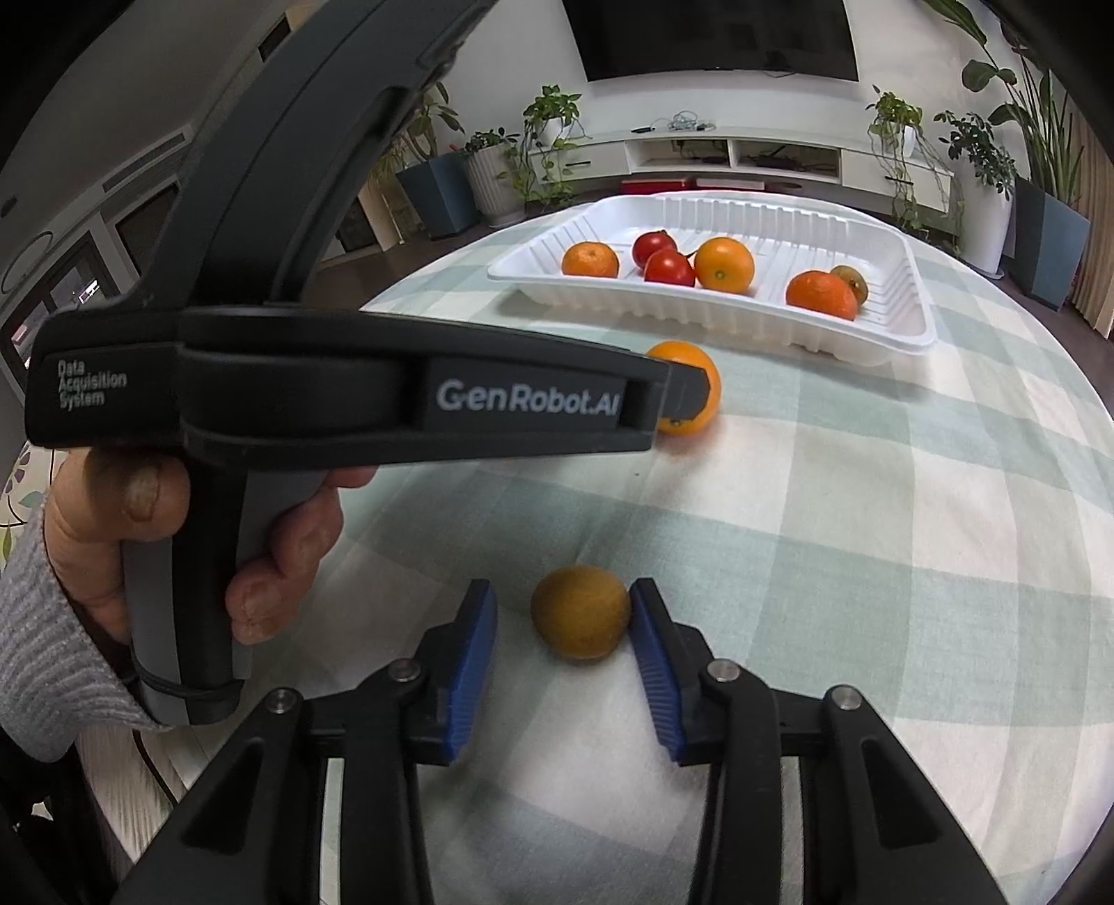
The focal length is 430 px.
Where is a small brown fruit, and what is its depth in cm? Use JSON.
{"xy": [581, 611], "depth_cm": 10.6}
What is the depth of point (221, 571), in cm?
7.9
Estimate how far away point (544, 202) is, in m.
1.947
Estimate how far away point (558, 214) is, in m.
0.443
